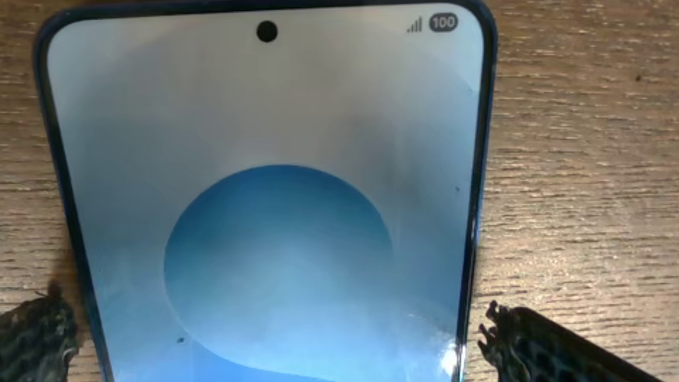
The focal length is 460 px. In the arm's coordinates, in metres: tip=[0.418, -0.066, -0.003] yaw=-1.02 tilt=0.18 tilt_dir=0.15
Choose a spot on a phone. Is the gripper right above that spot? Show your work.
Phone: pixel (266, 122)
Spot straight below the gripper: (285, 327)
Error right in the image ≈ -0.004 m
Error up in the image ≈ 0.045 m
Image right, in the arm's axes = (cos(yaw), sin(yaw)) = (cos(-1.02), sin(-1.02)) = (0.523, -0.852)
Image up, in the arm's axes = (-sin(yaw), cos(yaw)) = (0.852, 0.523)
Move = error right * image right + error up * image up = -0.004 * (0.523, -0.852) + 0.045 * (0.852, 0.523) = (0.036, 0.027) m
New position = tip + move = (0.418, -0.066) + (0.036, 0.027) = (0.454, -0.039) m
Length of the move = sqrt(0.036^2 + 0.027^2) = 0.045 m
Lined up (within 0.02 m)? 0.045 >= 0.02, so no
